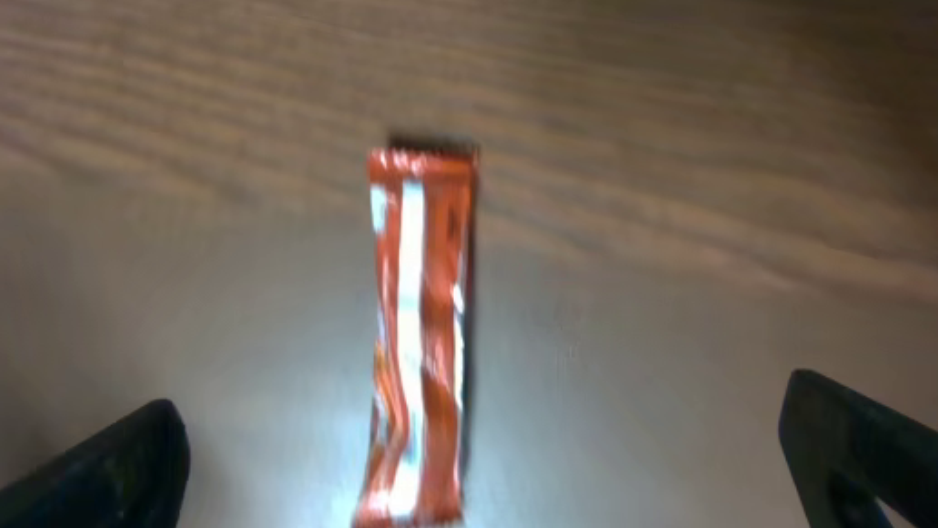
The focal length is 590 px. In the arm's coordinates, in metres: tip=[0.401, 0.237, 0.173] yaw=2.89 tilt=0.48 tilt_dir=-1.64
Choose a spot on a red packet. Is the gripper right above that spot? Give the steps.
Red packet: pixel (421, 178)
Going straight down, the gripper lands at: (505, 316)
Offset right in the picture ≈ -0.038 m
Offset up in the picture ≈ 0.064 m
Picture right, in the arm's axes = (cos(yaw), sin(yaw)) = (cos(2.89), sin(2.89)) = (-0.969, 0.249)
Picture up, in the arm's axes = (-sin(yaw), cos(yaw)) = (-0.249, -0.969)
Move = offset right × picture right + offset up × picture up = -0.038 × (-0.969, 0.249) + 0.064 × (-0.249, -0.969) = (0.021, -0.071) m
New position = tip + move = (0.401, 0.237) + (0.021, -0.071) = (0.422, 0.166) m
Length of the move = √(0.021² + (-0.071)²) = 0.074 m
Lined up (within 0.02 m)? 0.074 ≥ 0.02, so no
